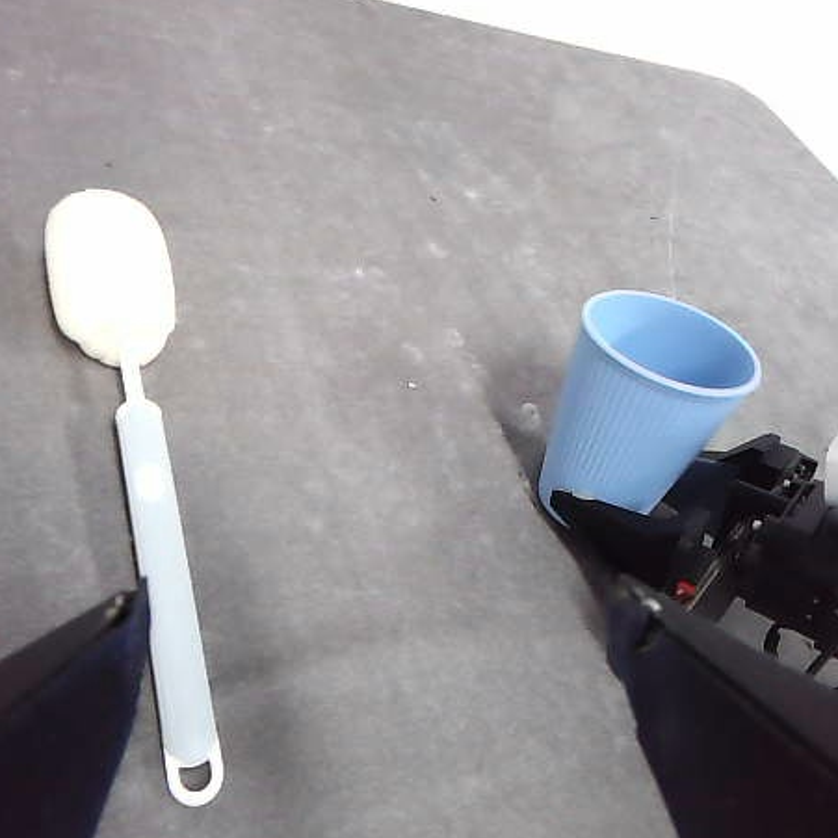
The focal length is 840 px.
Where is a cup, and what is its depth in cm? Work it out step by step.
Pixel: (684, 353)
Edge pixels: (624, 507), (682, 304)
Size in the image = √((682 - 624)² + (507 - 304)²) = 211 px
True size ≈ 10.2 cm
Depth = focal length · true size / size in the image = 840 · 10.2 / 211 = 40.6 cm
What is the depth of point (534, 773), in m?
0.350
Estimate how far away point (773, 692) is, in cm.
9.3
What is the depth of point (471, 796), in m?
0.333
